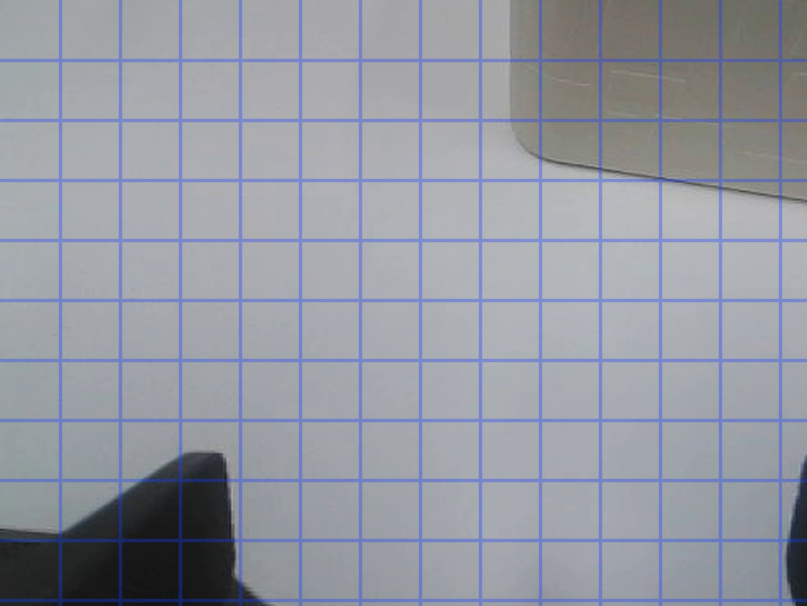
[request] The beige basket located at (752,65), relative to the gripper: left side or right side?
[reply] right
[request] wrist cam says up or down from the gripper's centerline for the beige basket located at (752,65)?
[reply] up
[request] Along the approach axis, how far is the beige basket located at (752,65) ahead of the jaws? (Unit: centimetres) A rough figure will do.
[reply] approx. 27 centimeters
